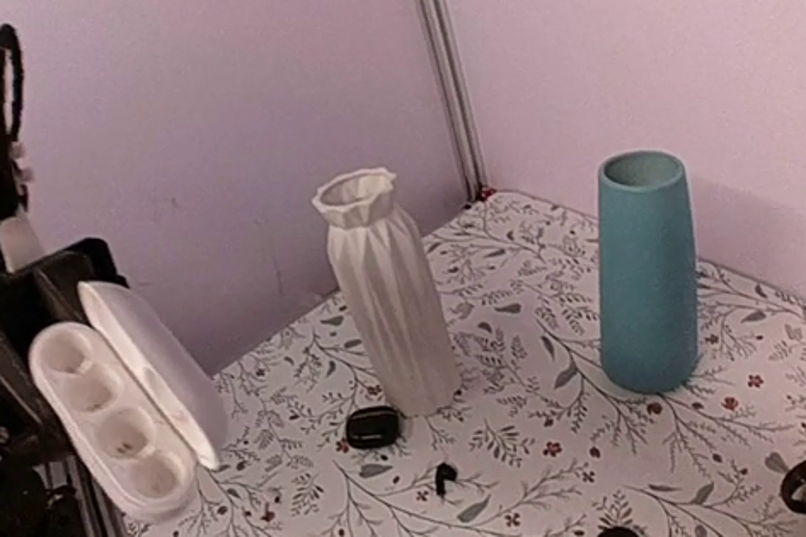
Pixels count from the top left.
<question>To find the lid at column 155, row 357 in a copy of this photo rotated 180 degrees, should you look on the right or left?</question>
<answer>Right.</answer>
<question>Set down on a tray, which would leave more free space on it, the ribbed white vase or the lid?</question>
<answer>The lid.</answer>
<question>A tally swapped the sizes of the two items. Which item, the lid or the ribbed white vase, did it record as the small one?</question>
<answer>The ribbed white vase.</answer>
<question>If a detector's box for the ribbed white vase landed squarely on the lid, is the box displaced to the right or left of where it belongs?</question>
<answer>Left.</answer>
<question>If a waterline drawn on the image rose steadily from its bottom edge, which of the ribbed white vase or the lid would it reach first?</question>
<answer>The lid.</answer>
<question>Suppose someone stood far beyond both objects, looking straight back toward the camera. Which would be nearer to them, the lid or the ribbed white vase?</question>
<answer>The ribbed white vase.</answer>
